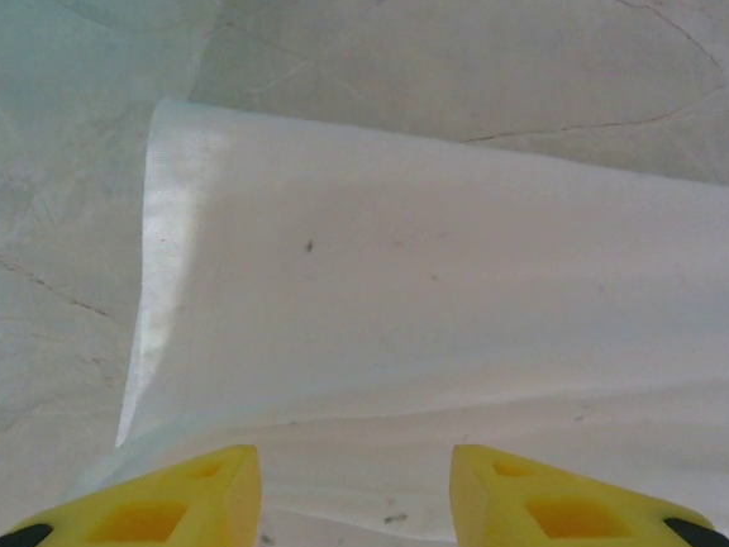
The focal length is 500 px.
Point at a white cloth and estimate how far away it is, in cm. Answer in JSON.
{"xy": [434, 308], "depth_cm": 14.7}
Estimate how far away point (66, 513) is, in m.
0.066
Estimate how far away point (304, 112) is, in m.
0.145
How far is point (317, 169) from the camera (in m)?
0.146
